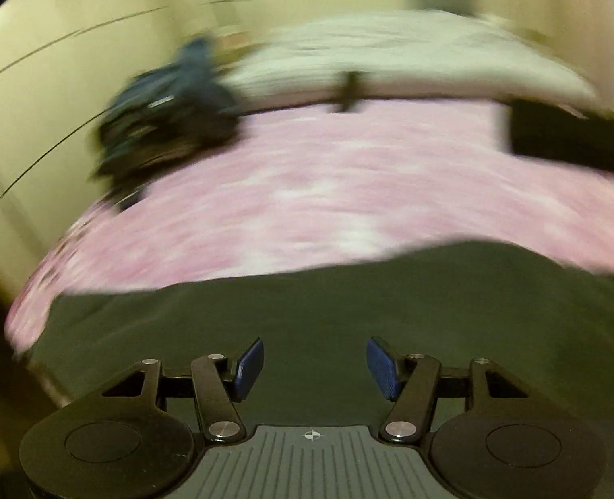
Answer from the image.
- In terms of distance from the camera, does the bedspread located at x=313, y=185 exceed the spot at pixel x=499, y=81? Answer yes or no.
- No.
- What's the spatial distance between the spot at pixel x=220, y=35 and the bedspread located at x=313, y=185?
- The bedspread located at x=313, y=185 lies at a distance from the spot at pixel x=220, y=35 of about 178.7 cm.
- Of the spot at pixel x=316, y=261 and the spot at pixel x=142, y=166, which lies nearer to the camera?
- Comparing how far the spot at pixel x=316, y=261 and the spot at pixel x=142, y=166 are from the camera, the nearer is the spot at pixel x=316, y=261.
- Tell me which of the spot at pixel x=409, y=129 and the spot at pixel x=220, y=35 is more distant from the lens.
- Out of the spot at pixel x=409, y=129 and the spot at pixel x=220, y=35, the one further from the camera is the spot at pixel x=220, y=35.
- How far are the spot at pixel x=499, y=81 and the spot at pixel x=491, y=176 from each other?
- Measured in 3D, the distance from the spot at pixel x=499, y=81 to the spot at pixel x=491, y=176 is 42.7 cm.
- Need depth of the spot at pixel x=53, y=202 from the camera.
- In camera coordinates, the spot at pixel x=53, y=202 has a depth of 109.7 cm.
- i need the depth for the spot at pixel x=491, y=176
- In this image, the depth of the spot at pixel x=491, y=176 is roughly 43.0 cm.
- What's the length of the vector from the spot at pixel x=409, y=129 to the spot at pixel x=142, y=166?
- The distance separating the spot at pixel x=409, y=129 and the spot at pixel x=142, y=166 is roughly 65.5 cm.
